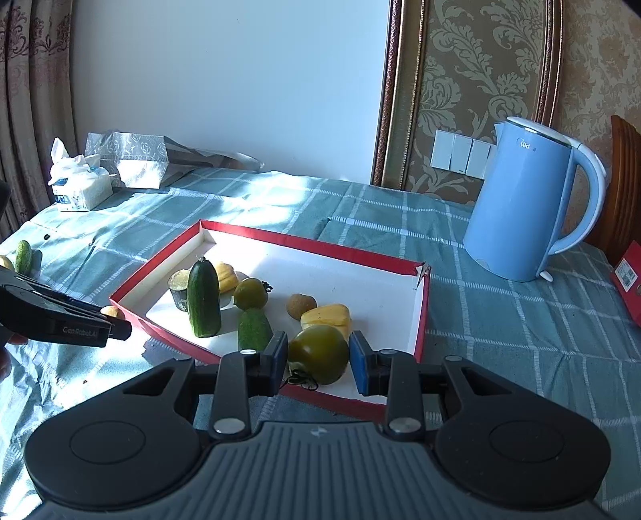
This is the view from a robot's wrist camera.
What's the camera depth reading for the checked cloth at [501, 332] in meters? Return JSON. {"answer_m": 0.304}
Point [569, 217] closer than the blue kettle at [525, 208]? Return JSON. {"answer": false}
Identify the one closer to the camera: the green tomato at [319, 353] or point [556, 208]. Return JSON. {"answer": "green tomato at [319, 353]"}
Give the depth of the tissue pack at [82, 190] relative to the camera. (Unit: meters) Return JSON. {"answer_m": 0.468}
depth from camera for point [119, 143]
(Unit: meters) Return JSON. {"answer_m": 0.537}
